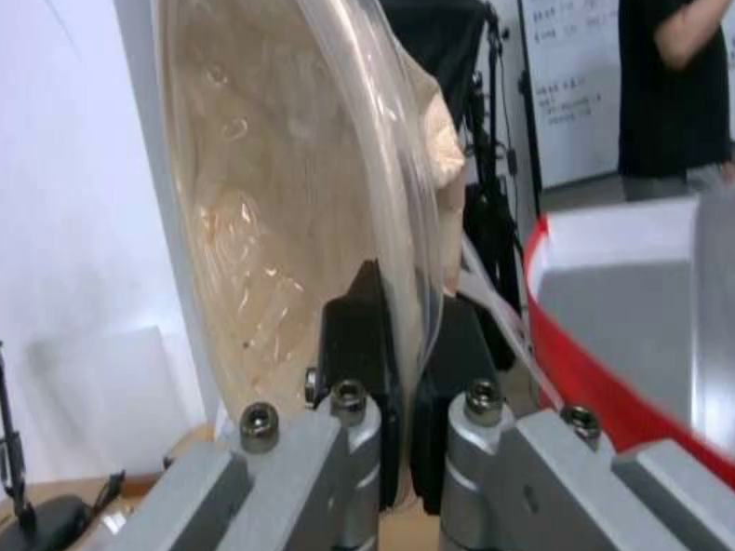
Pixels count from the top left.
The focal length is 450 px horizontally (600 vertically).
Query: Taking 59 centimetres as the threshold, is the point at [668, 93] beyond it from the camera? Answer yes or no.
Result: yes
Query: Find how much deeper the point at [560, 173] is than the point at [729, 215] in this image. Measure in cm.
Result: It's 197 centimetres farther away.
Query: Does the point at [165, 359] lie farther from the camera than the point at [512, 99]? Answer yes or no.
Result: no
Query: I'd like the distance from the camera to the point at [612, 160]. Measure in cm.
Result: The camera is 222 centimetres from the point at [612, 160].
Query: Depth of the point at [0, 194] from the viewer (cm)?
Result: 81 centimetres.
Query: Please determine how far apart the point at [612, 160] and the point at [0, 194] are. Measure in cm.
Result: I get 237 centimetres.
